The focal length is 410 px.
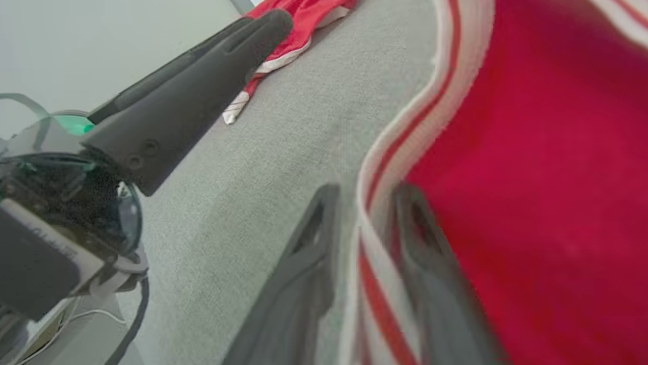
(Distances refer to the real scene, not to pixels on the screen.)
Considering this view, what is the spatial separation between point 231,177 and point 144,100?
0.512 ft

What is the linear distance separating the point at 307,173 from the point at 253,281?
0.066m

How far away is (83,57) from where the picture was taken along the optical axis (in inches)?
34.61

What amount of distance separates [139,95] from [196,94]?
21mm

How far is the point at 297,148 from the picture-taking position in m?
0.269

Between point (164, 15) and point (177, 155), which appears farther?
point (164, 15)

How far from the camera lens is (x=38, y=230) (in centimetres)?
12.7

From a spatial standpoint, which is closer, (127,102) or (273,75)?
(127,102)

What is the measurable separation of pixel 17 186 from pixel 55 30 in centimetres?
89.4

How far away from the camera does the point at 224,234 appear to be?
0.868ft

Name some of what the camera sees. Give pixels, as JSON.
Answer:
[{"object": "garment", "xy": [580, 187]}]

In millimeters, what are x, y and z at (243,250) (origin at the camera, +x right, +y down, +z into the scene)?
(-44, 38, 241)

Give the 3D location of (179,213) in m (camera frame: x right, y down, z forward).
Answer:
(-0.105, 0.022, 0.318)

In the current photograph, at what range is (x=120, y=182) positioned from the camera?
0.144 meters

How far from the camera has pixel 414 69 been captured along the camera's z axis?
0.246m

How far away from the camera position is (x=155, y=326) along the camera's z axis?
253 millimetres

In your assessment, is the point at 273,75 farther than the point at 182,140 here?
Yes

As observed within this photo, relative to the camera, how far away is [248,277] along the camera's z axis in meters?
0.225
